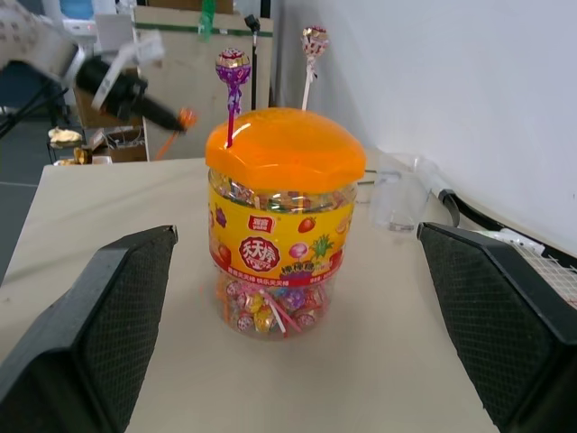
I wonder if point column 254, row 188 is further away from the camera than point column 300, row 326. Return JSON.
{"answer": false}

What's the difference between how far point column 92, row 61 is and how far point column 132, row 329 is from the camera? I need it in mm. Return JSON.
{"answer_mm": 329}

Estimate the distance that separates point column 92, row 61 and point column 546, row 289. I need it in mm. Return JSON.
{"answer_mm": 465}

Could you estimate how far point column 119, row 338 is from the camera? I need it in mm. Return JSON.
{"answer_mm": 65}

